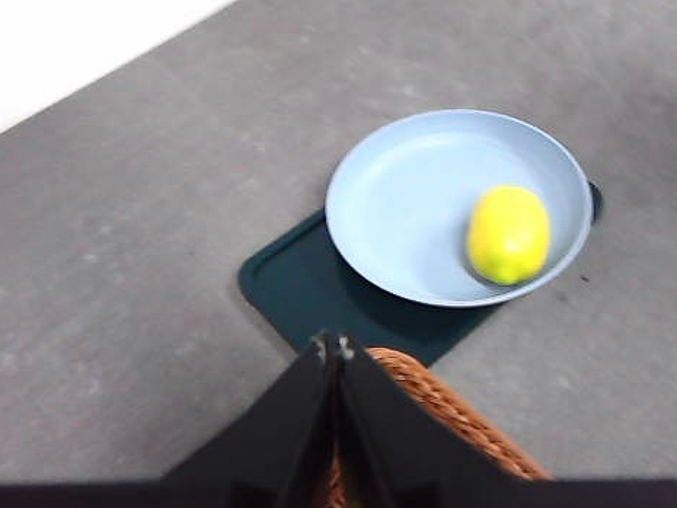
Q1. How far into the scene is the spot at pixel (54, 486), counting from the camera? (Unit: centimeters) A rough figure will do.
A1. 6 cm

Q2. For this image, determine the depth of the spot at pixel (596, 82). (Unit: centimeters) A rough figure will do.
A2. 62 cm

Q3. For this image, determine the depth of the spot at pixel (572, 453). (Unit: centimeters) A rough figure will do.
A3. 42 cm

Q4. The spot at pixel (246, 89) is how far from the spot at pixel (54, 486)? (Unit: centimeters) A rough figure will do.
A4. 65 cm

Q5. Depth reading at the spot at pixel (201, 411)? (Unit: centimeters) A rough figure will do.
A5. 47 cm

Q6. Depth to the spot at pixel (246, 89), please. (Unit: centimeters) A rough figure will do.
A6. 68 cm

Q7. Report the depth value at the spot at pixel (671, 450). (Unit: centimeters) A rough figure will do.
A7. 41 cm

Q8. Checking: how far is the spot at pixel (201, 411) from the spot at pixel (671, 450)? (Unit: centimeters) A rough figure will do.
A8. 30 cm

